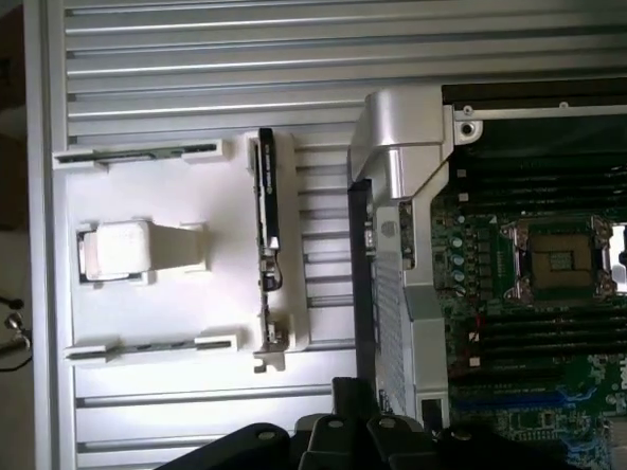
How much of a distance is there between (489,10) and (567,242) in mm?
227

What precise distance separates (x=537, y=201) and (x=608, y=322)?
12.1 centimetres

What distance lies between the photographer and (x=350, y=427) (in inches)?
4.21

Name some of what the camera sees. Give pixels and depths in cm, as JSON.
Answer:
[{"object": "pale moulded holder", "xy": [174, 203], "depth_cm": 37.3}, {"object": "ribbed metal table", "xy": [248, 59], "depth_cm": 38.8}, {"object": "case", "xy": [266, 217], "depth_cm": 30.0}]

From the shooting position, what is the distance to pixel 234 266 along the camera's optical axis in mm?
369

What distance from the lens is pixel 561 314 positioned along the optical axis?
354 mm

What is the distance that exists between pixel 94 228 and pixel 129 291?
6.5 cm

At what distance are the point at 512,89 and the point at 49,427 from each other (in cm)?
45.2

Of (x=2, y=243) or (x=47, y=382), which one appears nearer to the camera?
(x=47, y=382)

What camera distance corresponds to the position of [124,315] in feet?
1.22

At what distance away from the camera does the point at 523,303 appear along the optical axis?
1.165 feet

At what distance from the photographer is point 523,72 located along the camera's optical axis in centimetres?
37.8

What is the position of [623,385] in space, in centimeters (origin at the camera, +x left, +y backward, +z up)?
(-26.8, -35.2, -13.1)

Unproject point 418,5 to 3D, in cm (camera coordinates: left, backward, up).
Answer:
(-9.9, -38.6, 21.5)

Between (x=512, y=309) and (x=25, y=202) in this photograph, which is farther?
(x=25, y=202)

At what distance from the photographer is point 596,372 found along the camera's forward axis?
35.3 centimetres

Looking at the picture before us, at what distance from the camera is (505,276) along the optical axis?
0.36m

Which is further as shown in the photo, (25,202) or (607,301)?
(25,202)
